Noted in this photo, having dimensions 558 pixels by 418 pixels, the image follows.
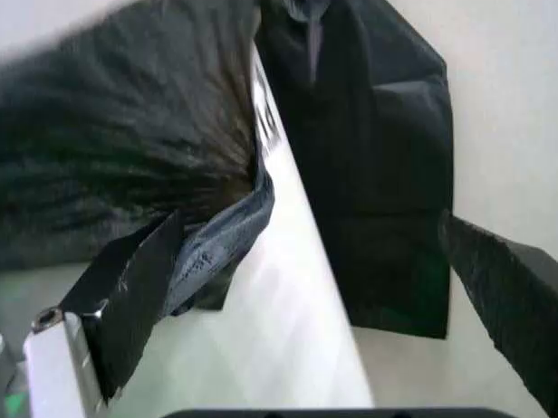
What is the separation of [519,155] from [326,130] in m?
0.21

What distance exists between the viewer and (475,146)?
0.34m

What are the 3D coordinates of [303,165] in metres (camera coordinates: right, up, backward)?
(0.031, 0.043, -0.384)

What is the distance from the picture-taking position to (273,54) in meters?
0.37

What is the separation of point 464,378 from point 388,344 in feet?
0.34

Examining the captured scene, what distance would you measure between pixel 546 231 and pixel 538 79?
129 millimetres

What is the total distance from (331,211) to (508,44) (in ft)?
0.76

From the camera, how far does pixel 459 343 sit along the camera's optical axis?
1.294 ft

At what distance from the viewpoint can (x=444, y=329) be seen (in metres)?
0.36

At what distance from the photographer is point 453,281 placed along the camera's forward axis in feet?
1.24

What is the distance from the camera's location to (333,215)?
38.7 centimetres

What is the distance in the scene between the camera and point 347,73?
345 millimetres

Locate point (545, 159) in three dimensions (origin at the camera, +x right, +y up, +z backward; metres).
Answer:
(0.291, 0.040, -0.320)

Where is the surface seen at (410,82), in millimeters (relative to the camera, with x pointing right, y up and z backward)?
(147, 106, -329)

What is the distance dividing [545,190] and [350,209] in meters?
0.21

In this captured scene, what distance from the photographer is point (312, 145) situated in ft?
1.24

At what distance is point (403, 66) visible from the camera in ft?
1.08

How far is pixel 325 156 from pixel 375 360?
0.24 meters
